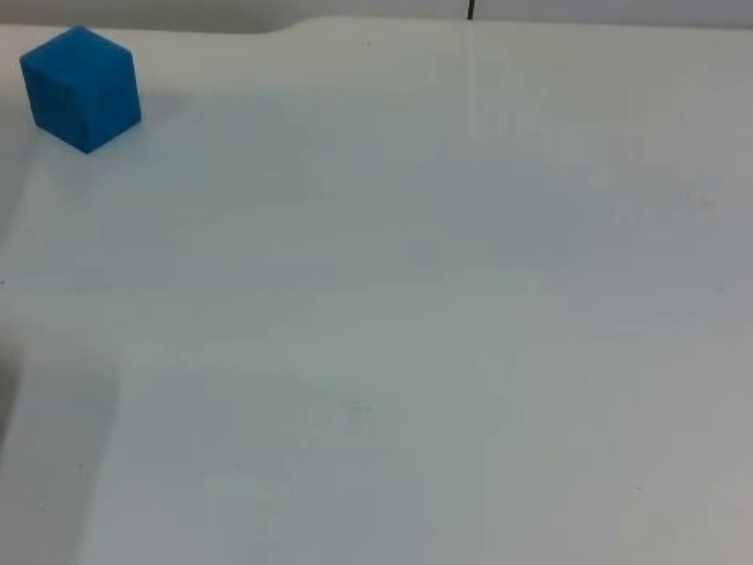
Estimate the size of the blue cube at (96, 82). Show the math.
True size ~ 7.2 cm
Edges: (33, 114), (133, 64)
Size in pixels = sqrt((133 - 33)**2 + (114 - 64)**2) = 112 px
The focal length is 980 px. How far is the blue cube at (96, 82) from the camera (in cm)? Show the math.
Depth = focal length * true size / size in pixels = 980 * 7.2 / 112 = 63.0 cm
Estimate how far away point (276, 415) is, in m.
0.491
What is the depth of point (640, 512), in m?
0.456
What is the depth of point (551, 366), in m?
0.513
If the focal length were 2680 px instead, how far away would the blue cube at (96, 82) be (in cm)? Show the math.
Depth = focal length * true size / size in pixels = 2680 * 7.2 / 112 = 172.3 cm
